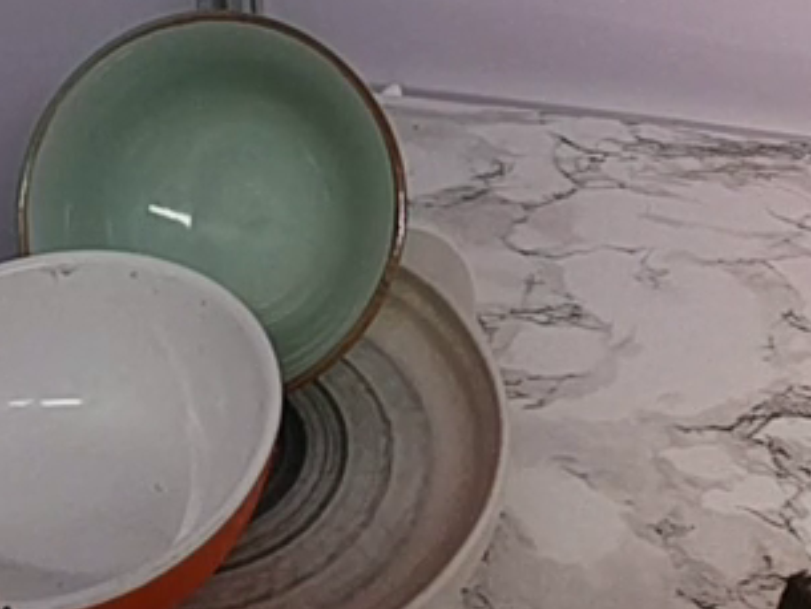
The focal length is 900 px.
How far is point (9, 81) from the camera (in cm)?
32.4
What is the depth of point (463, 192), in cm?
39.4
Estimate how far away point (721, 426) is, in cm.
27.5
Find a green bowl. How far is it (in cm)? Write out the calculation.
Position in the image: (219, 147)
Edge pixels: (58, 89), (395, 259)
Apparent span = √((395 - 58)² + (259 - 89)²) = 377 px
Actual span ≈ 11.7 cm
Distance = focal length · actual span / apparent span = 900 · 11.7 / 377 = 27.9 cm
